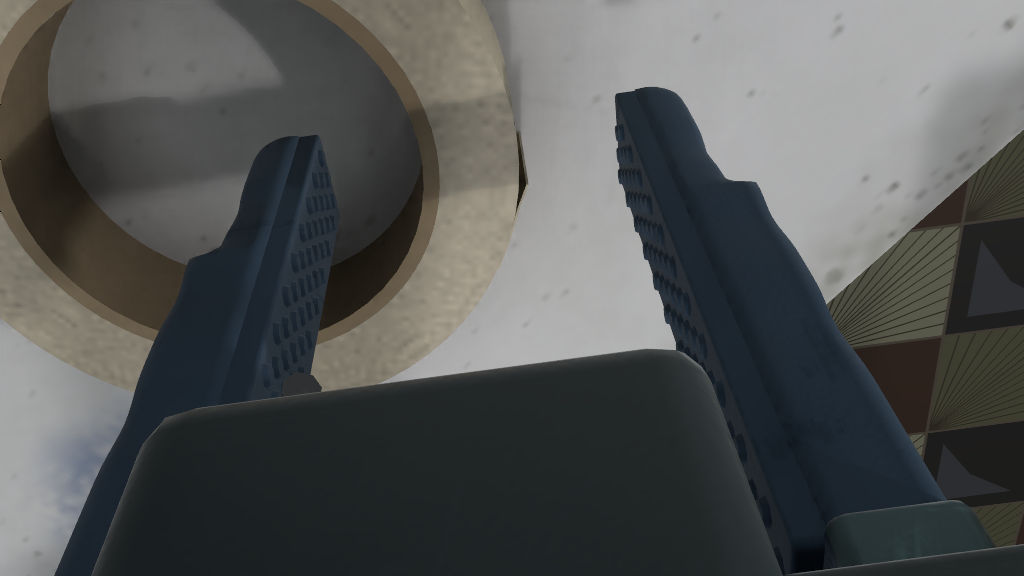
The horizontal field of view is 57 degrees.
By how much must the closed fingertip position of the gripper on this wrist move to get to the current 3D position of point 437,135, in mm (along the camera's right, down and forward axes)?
(-7, -4, 5)

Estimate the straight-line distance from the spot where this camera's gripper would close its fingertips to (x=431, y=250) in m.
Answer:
0.03

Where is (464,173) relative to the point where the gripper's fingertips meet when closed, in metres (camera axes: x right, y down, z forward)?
(-0.002, 0.002, 0.009)

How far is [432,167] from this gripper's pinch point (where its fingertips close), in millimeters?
11

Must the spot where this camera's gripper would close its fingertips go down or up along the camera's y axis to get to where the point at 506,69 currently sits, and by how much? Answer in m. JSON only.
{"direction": "up", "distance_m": 0.021}

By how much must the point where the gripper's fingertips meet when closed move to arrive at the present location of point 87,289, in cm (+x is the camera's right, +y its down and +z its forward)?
(-7.7, 2.4, 2.0)

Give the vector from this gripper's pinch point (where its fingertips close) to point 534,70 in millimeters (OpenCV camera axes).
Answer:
(11, -21, 25)

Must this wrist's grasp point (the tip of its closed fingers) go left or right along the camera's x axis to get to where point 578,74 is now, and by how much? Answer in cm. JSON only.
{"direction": "right", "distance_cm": 2.1}

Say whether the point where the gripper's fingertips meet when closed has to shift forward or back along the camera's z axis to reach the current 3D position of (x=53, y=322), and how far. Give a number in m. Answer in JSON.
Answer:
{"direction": "forward", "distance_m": 0.022}

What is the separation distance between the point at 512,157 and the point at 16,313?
10.4 cm

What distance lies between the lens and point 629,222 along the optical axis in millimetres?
213

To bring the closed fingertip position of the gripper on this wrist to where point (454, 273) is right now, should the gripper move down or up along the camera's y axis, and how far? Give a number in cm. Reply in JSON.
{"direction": "down", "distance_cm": 2.1}

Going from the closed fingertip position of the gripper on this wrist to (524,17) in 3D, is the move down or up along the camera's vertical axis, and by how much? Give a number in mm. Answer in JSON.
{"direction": "up", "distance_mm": 30}

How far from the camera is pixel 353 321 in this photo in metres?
0.19

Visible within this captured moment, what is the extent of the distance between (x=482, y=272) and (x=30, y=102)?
0.303 ft

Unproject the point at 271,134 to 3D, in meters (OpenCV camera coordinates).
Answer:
(-0.050, -0.032, 0.196)

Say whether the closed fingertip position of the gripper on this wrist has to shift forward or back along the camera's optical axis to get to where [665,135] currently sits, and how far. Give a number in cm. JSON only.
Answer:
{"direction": "back", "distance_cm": 2.3}

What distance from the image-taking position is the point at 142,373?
11.0 centimetres

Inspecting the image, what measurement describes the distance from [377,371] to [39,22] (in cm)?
9.1

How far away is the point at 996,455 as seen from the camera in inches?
53.16
